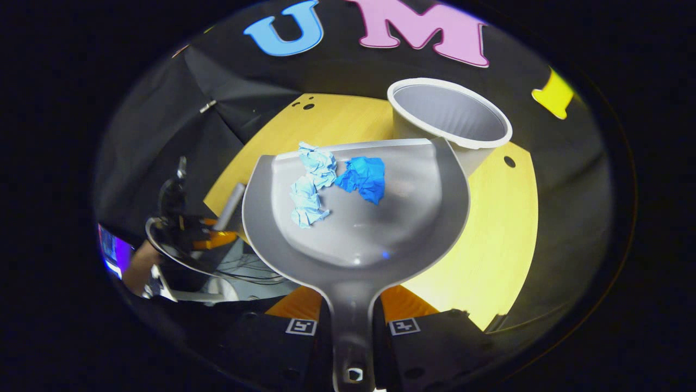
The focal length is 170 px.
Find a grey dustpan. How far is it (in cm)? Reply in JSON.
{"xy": [380, 234], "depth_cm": 14.6}
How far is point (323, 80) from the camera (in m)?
0.564
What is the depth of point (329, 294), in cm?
9.9
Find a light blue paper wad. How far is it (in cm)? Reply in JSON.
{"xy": [309, 187], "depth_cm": 16.6}
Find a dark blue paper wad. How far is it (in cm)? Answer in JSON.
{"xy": [363, 177], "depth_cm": 16.1}
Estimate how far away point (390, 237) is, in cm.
14.3
